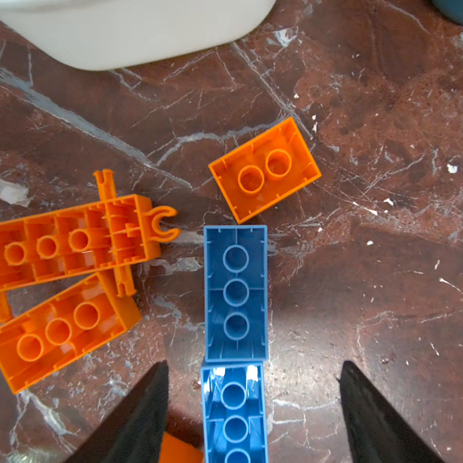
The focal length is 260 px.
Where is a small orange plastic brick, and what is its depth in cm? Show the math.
Position in the image: (268, 168)
Opposite edges: (223, 195), (306, 146)
Apparent span = √((306 - 223)² + (195 - 146)²) = 96 px
True span ≈ 4.8 cm
Distance = focal length · true span / apparent span = 260 · 4.8 / 96 = 13.0 cm
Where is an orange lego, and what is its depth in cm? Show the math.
Position in the image: (86, 315)
Opposite edges: (47, 300), (79, 357)
Apparent span = √((79 - 47)² + (357 - 300)²) = 65 px
True span ≈ 3.2 cm
Distance = focal length · true span / apparent span = 260 · 3.2 / 65 = 12.8 cm
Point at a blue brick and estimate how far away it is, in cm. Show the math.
Position in the image: (235, 249)
Opposite edges: (205, 294), (267, 293)
Apparent span = √((267 - 205)² + (294 - 293)²) = 62 px
True span ≈ 3.2 cm
Distance = focal length · true span / apparent span = 260 · 3.2 / 62 = 13.4 cm
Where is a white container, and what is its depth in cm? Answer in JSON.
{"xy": [93, 34], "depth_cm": 11.3}
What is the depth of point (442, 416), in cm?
15.7
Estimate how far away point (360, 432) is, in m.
0.08
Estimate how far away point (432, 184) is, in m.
0.15
